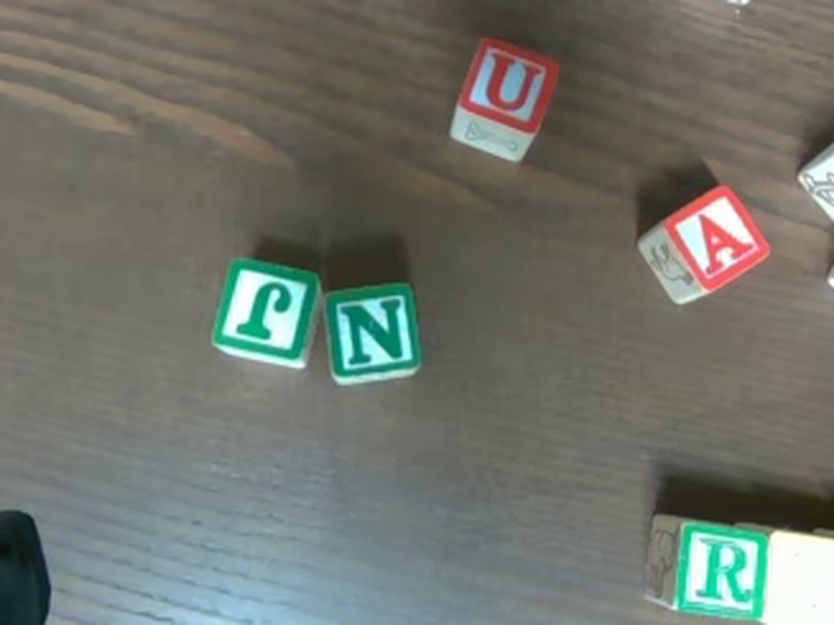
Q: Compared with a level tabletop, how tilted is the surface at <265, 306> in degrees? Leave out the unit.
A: 1
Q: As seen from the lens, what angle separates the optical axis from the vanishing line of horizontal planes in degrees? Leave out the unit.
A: 81
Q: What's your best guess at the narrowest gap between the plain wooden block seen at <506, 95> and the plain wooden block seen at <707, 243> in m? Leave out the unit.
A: 0.053
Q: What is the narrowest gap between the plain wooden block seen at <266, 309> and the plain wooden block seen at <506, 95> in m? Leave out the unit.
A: 0.076
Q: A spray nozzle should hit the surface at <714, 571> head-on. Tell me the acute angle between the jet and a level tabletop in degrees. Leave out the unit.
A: 88
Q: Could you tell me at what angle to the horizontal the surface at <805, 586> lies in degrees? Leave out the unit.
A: 0
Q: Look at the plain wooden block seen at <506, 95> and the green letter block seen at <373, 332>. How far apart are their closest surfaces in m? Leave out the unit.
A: 0.065
